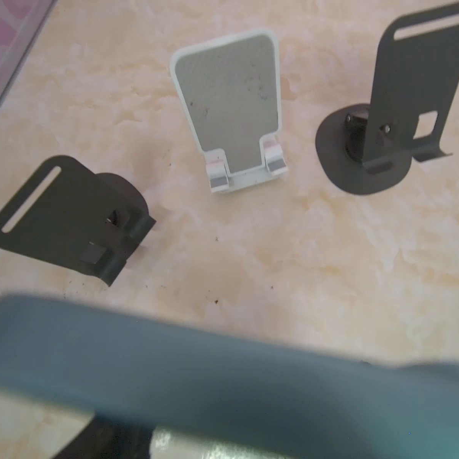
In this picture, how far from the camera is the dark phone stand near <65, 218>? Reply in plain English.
The dark phone stand near <65, 218> has a depth from the camera of 157 millimetres.
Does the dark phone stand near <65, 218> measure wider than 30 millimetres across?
Yes.
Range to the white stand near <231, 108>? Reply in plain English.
The depth of the white stand near <231, 108> is 171 millimetres.
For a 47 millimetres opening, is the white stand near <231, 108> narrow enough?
No.
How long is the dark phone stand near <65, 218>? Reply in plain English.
In the real world, the longest dimension of the dark phone stand near <65, 218> is about 89 millimetres.
